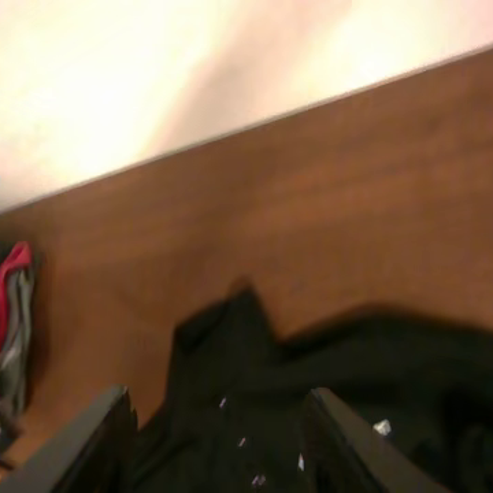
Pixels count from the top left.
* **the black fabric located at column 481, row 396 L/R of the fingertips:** Right.
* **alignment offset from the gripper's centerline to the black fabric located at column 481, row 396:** 21.2 centimeters right, 18.7 centimeters down.
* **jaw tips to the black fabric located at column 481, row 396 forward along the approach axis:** 20.2 centimeters.
